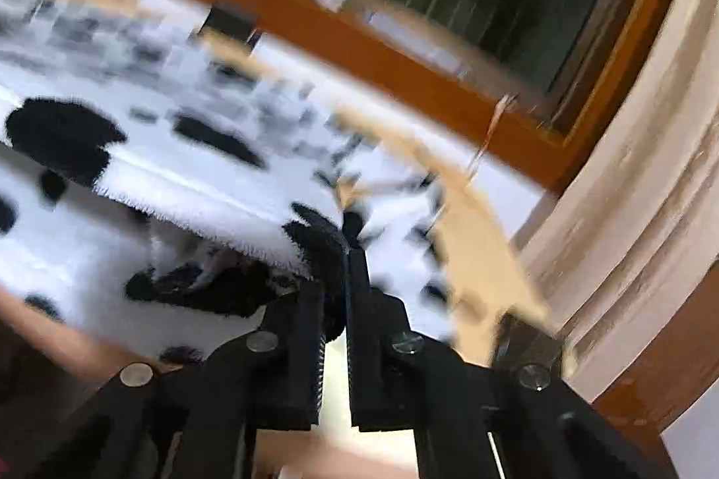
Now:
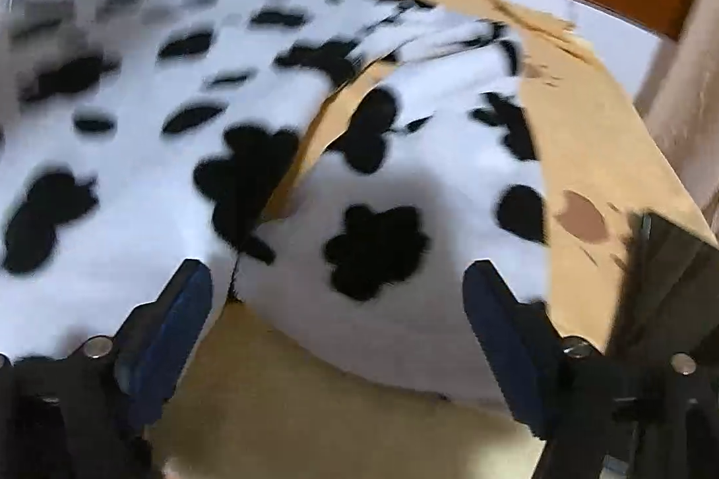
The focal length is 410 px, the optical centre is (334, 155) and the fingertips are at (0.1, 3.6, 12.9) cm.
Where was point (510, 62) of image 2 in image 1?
[434, 206]
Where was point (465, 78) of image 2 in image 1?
[405, 211]
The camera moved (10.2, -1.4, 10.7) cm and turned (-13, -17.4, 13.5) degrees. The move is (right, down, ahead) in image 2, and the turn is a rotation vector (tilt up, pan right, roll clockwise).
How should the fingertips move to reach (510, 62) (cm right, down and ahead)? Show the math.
In image 1: (434, 206)
Lens distortion: too large to triangulate
Depth: about 27.1 cm
Right of the camera: about 12.7 cm
Down from the camera: about -6.7 cm
Offset = (right, down, depth) - fingertips = (12.7, -6.7, 27.1) - (0.1, 3.6, 12.9) = (12.6, -10.3, 14.2) cm
Between the fingers? no
